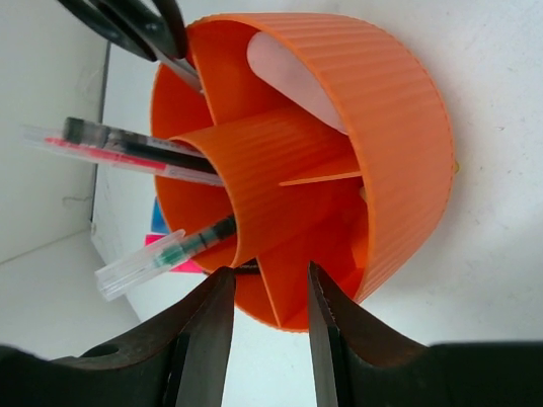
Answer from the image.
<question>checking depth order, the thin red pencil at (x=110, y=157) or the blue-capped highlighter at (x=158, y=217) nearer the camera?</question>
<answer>The thin red pencil at (x=110, y=157) and the blue-capped highlighter at (x=158, y=217) differ in depth, and the closer of them is the thin red pencil.</answer>
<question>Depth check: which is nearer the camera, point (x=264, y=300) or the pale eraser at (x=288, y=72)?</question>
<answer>Of point (x=264, y=300) and the pale eraser at (x=288, y=72), the shallower in depth is the pale eraser at (x=288, y=72).</answer>
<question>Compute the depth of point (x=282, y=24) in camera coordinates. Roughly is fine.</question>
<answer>Along the camera's viewing axis, point (x=282, y=24) is 0.15 m out.</answer>
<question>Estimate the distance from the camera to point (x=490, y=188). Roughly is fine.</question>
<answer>The distance from the camera to point (x=490, y=188) comes out to 0.20 m.</answer>
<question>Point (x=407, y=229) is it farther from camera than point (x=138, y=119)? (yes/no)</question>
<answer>no</answer>
